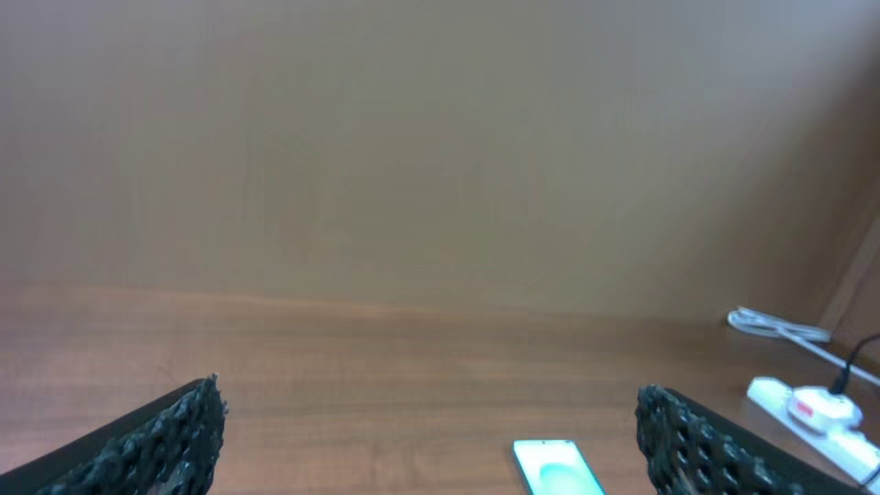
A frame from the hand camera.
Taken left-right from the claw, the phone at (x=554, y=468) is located 4.2 inches to the right.
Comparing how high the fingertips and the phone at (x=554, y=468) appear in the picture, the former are higher.
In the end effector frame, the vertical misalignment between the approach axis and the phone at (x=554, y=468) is 11.6 inches down.
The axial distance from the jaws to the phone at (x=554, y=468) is 8.3 inches.
